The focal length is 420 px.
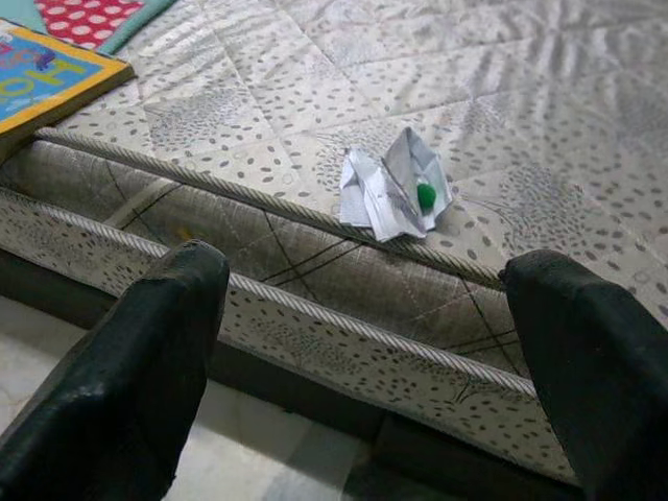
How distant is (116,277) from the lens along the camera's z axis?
1.458 ft

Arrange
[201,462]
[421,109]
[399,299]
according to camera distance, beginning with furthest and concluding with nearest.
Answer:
[201,462] > [421,109] > [399,299]

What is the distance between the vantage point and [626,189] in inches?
13.12

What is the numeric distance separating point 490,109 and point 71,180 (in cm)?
37.9

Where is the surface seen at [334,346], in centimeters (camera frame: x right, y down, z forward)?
(0.0, 8.1, 35.2)

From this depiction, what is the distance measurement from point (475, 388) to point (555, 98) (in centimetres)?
29.5

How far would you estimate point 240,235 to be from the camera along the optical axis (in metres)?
0.32

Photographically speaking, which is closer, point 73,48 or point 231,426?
point 73,48

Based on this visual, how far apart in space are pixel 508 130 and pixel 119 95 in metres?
0.36

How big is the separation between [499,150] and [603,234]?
0.11 metres

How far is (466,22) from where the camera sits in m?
0.53

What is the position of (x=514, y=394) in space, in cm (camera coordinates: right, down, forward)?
(12.5, 10.2, 29.8)

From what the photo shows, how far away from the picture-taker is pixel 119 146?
13.65 inches

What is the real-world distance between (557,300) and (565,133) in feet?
1.18

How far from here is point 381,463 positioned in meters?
0.58

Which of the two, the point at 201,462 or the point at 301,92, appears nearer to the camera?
the point at 301,92

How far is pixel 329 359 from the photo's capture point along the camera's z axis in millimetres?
377

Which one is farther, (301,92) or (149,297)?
(301,92)

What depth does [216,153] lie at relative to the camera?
349mm

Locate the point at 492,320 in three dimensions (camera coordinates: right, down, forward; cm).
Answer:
(10.3, 4.8, 27.9)

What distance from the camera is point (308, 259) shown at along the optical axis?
30.8 centimetres

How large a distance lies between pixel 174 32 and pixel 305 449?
1.832 ft

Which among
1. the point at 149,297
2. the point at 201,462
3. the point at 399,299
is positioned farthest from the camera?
the point at 201,462
